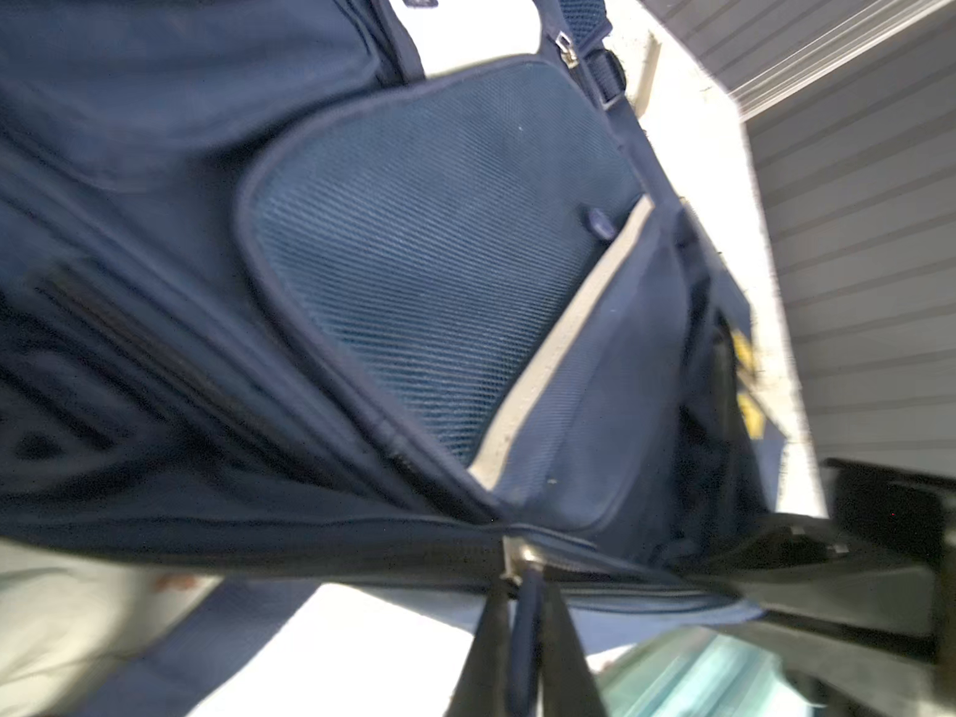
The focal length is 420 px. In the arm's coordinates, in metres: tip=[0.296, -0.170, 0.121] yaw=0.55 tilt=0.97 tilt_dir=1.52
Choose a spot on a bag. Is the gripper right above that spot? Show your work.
Bag: pixel (334, 328)
Where the gripper would land: (472, 596)
Error right in the picture ≈ -0.041 m
Error up in the picture ≈ 0.060 m
Picture right, in the arm's axes = (cos(yaw), sin(yaw)) = (cos(0.55), sin(0.55)) = (0.853, 0.523)
Picture up, in the arm's axes = (-sin(yaw), cos(yaw)) = (-0.523, 0.853)
Move = error right × picture right + error up × picture up = -0.041 × (0.853, 0.523) + 0.060 × (-0.523, 0.853) = (-0.066, 0.030) m
New position = tip + move = (0.296, -0.170) + (-0.066, 0.030) = (0.230, -0.140) m
Length of the move = √((-0.066)² + 0.030²) = 0.072 m
Lined up (within 0.02 m)? 0.072 ≥ 0.02, so no
